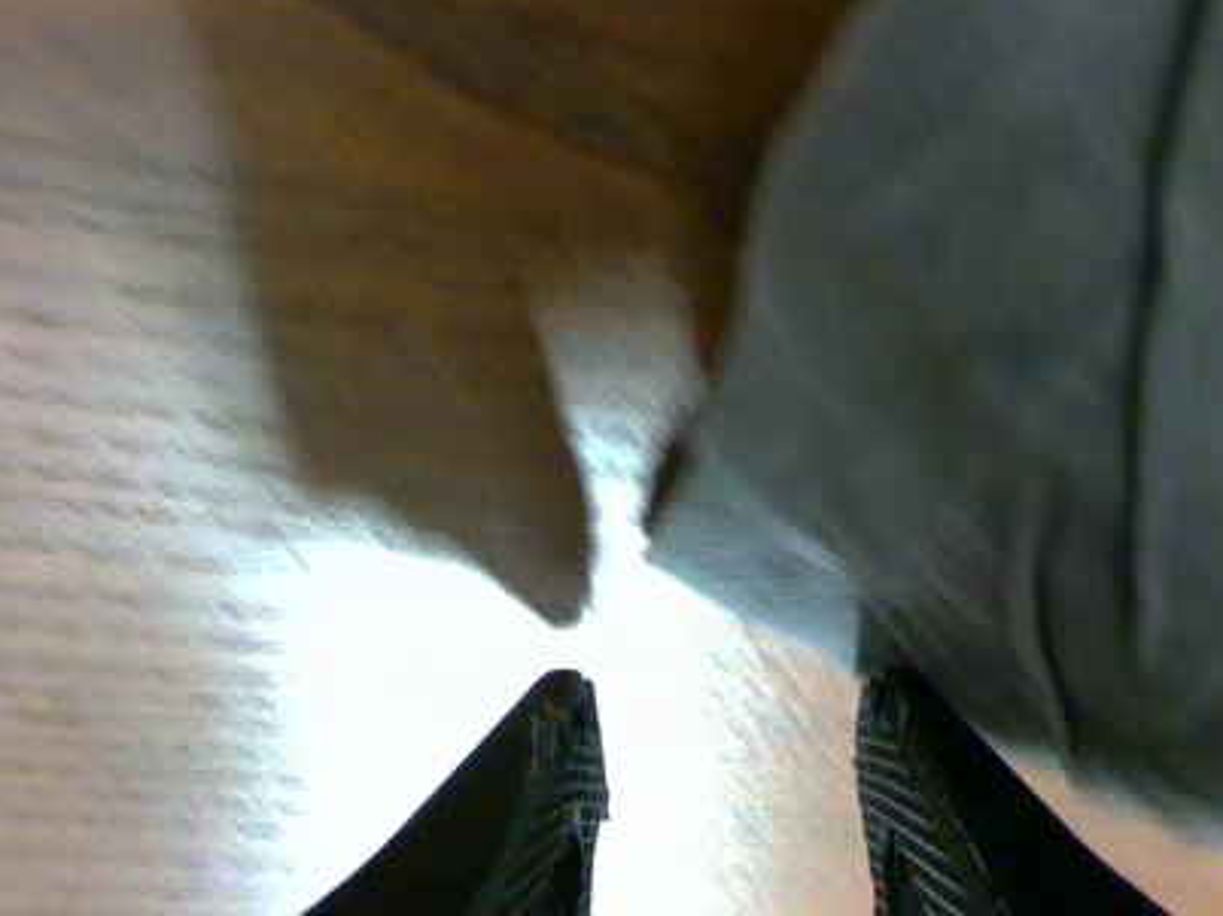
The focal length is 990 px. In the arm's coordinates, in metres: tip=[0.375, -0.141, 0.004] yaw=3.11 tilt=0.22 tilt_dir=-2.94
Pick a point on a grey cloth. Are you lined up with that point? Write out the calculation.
Grey cloth: at (1200, 418)
Where the gripper would land: (699, 636)
Error right in the image ≈ 0.051 m
Error up in the image ≈ 0.025 m
Image right, in the arm's axes = (cos(yaw), sin(yaw)) = (cos(3.11), sin(3.11)) = (-1.000, 0.032)
Image up, in the arm's axes = (-sin(yaw), cos(yaw)) = (-0.032, -1.000)
Move = error right · image right + error up · image up = 0.051 · (-1.000, 0.032) + 0.025 · (-0.032, -1.000) = (-0.052, -0.023) m
Target = tip + move = (0.375, -0.141) + (-0.052, -0.023) = (0.323, -0.164) m
Distance to move = √((-0.052)² + (-0.023)²) = 0.057 m
Lined up (within 0.02 m)? 0.057 ≥ 0.02, so no
